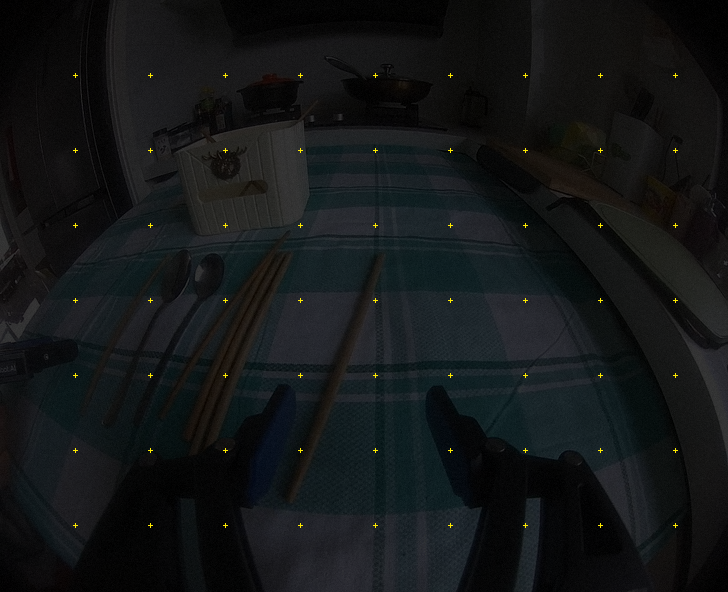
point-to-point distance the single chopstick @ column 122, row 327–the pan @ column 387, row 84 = 92cm.
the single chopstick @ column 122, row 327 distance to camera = 21cm.
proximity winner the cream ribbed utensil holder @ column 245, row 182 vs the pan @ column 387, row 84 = The cream ribbed utensil holder.
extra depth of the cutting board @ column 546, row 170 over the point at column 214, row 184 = 6cm.
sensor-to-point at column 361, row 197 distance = 40cm.
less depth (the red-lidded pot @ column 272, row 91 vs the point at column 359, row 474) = The point at column 359, row 474.
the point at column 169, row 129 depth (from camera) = 72cm.
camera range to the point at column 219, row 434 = 15cm.
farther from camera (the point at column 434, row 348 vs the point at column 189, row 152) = The point at column 189, row 152.
